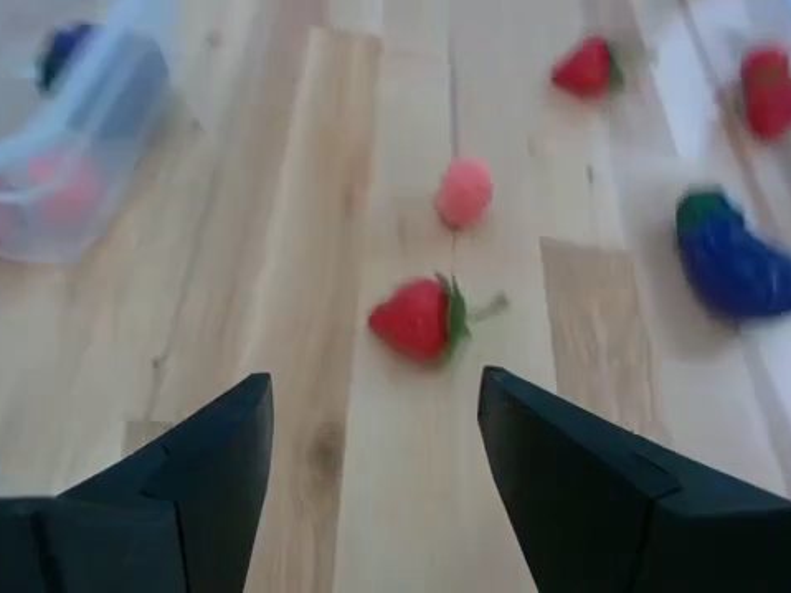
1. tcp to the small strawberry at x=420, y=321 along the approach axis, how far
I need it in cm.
9.8cm
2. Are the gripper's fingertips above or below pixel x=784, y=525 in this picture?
above
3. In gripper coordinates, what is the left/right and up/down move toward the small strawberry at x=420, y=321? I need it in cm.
2.7cm right, then 2.4cm down
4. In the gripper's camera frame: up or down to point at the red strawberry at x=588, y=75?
up
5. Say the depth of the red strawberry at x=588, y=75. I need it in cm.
31.2cm
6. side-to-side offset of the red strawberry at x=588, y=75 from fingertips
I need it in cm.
14.5cm right
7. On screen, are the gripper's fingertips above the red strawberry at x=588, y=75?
no
